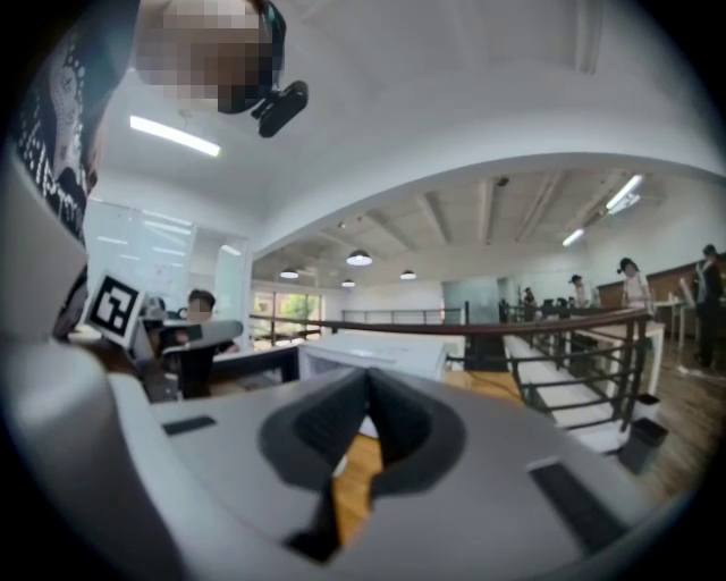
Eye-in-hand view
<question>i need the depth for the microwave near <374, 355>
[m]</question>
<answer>0.40 m.</answer>
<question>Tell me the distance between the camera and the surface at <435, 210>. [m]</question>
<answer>3.73 m.</answer>
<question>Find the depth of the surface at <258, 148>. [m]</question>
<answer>1.96 m.</answer>
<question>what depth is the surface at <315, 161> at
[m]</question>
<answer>2.09 m.</answer>
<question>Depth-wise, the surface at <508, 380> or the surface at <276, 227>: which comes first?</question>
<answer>The surface at <508, 380>.</answer>
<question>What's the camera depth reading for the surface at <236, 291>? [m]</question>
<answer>2.63 m.</answer>
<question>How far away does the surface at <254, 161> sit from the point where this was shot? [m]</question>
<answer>2.22 m.</answer>
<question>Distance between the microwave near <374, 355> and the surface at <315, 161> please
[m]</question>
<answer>2.71 m.</answer>
